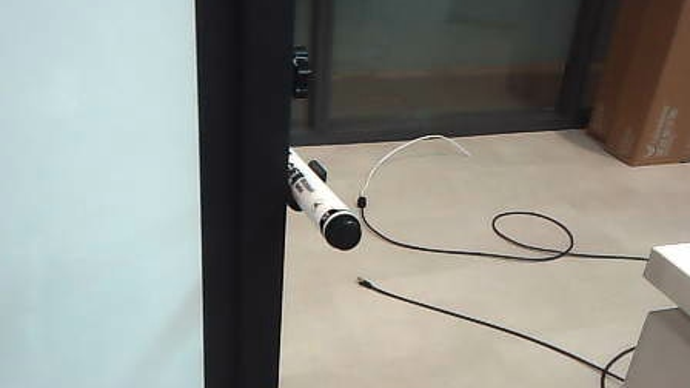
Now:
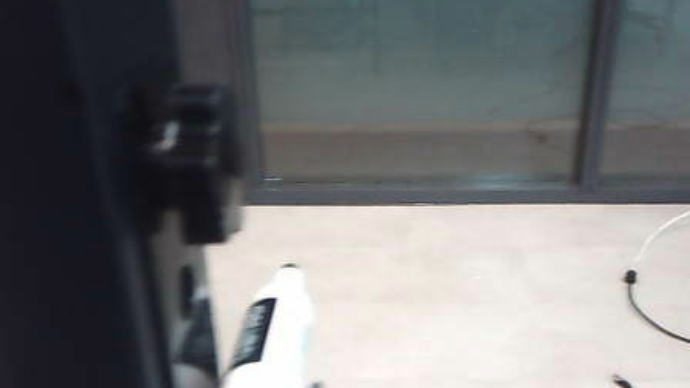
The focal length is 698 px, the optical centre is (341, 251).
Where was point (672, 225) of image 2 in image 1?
[388, 159]
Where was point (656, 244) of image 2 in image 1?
[378, 174]
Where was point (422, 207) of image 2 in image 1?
hidden
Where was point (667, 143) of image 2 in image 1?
[378, 90]
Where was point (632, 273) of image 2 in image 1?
[362, 199]
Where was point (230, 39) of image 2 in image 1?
out of view
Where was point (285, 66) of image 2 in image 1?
hidden
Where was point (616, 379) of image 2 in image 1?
[359, 281]
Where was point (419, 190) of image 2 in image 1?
hidden
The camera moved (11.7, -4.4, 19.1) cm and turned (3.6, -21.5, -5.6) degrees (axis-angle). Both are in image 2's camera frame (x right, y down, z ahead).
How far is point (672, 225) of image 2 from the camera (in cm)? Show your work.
Match in image 1: (388, 159)
Lens distortion: small
Without the rotation = (388, 159) rotated by (-3.6, 21.5, 5.6) degrees = (678, 216)
Shift in y = 216 − 225 = -9 px, too small to triangulate
Depth ≈ 213.5 cm
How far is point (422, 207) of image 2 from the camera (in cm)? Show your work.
Match in image 1: hidden, so can't triangulate
Depth ≈ 222.6 cm
